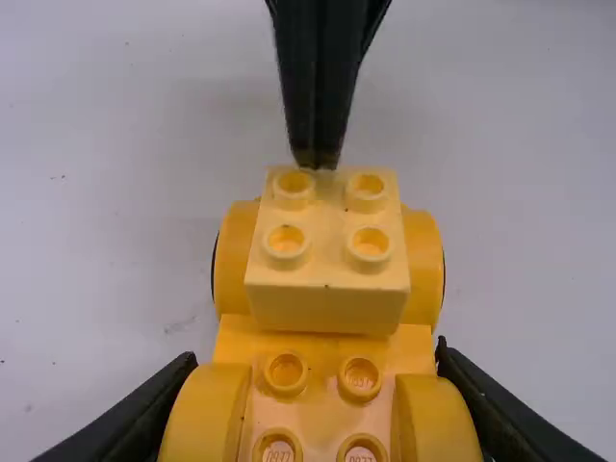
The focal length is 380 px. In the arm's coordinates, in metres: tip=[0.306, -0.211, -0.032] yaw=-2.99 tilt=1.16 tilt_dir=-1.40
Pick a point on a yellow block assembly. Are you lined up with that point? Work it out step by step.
Yellow block assembly: pixel (326, 311)
Spot straight below the gripper: (318, 371)
Error right in the picture ≈ 0.002 m
Error up in the picture ≈ 0.003 m
Picture right, in the arm's axes = (cos(yaw), sin(yaw)) = (cos(-2.99), sin(-2.99)) = (-0.989, -0.151)
Picture up, in the arm's axes = (-sin(yaw), cos(yaw)) = (0.151, -0.989)
Move = error right × picture right + error up × picture up = 0.002 × (-0.989, -0.151) + 0.003 × (0.151, -0.989) = (-0.002, -0.003) m
Goal = tip + move = (0.306, -0.211) + (-0.002, -0.003) = (0.304, -0.214) m
Length of the move = √((-0.002)² + (-0.003)²) = 0.004 m
Lined up (within 0.02 m)? 0.004 < 0.02, so yes
